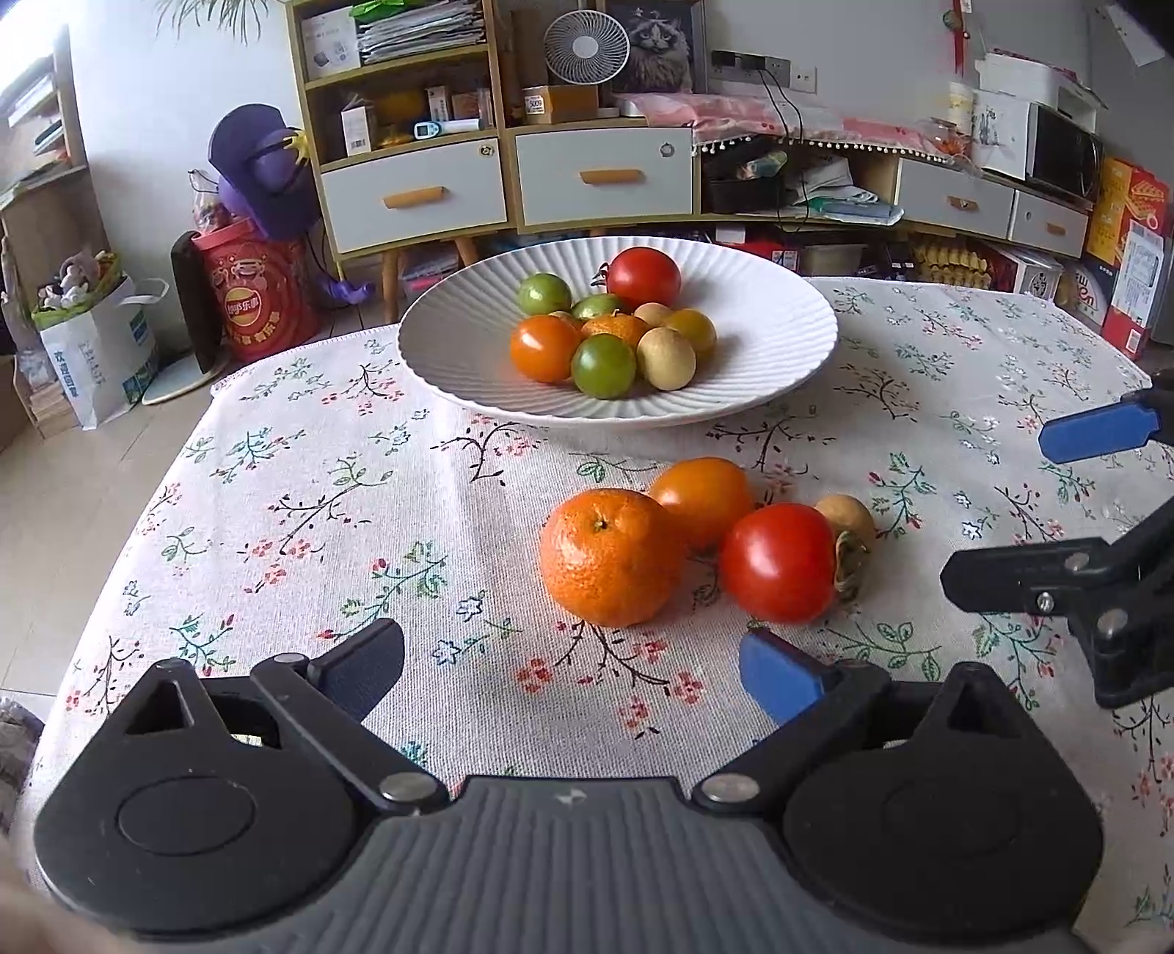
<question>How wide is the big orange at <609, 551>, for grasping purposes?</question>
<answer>4.1 cm.</answer>
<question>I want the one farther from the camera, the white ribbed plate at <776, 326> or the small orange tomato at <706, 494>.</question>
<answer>The white ribbed plate.</answer>
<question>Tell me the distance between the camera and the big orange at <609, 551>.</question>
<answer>14.6 cm.</answer>
